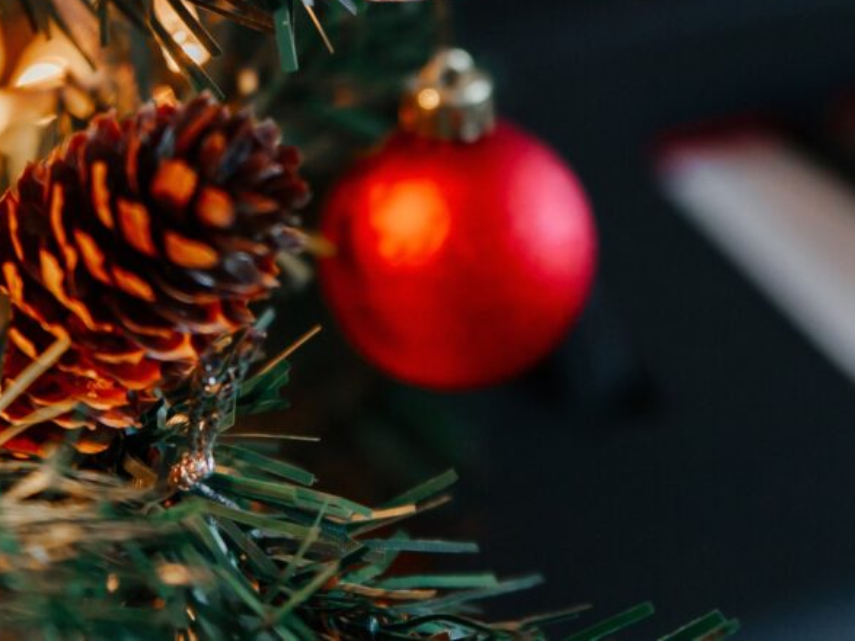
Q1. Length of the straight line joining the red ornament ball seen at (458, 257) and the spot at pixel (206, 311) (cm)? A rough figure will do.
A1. About 8 cm.

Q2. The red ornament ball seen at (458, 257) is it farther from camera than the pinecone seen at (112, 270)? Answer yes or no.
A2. Yes

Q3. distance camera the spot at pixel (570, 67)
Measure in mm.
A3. The spot at pixel (570, 67) sits about 625 mm away.

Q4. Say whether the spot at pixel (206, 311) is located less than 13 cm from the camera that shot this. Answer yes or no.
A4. No

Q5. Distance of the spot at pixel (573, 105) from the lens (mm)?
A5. Depth: 613 mm.

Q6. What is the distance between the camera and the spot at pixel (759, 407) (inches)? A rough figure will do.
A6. About 19 in from the camera.

